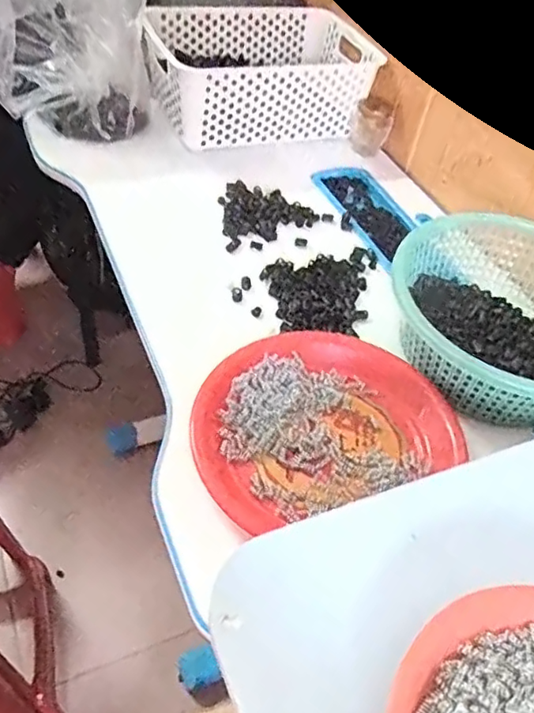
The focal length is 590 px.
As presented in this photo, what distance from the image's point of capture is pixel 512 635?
0.34 meters

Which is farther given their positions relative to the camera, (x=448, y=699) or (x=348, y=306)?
(x=348, y=306)

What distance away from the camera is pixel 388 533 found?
14.94 inches

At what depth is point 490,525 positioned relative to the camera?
1.300ft

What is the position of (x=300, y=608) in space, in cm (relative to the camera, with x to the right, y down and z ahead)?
(2.0, 15.0, 34.3)

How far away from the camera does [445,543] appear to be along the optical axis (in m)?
0.38

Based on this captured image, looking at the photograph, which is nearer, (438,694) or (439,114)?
(438,694)

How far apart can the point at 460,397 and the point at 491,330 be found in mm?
93

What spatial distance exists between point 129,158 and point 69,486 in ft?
2.16

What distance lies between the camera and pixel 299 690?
1.035 feet

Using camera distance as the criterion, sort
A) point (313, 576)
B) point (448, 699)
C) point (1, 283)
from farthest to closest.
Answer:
point (1, 283) → point (313, 576) → point (448, 699)

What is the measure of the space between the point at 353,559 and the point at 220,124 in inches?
23.67

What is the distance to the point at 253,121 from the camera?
79.1 cm

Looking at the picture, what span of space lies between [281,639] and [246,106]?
653mm

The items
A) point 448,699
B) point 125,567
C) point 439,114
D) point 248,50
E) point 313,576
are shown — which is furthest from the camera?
point 125,567

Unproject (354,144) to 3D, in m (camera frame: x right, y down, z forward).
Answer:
(0.125, -0.301, 0.855)

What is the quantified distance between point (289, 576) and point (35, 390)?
1005mm

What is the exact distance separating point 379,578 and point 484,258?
410mm

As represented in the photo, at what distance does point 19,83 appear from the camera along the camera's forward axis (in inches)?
30.29

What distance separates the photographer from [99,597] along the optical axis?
3.220 feet

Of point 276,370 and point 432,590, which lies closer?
point 432,590

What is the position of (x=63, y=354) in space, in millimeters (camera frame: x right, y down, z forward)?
(-438, -3, 1271)

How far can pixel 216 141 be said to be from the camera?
0.79 m
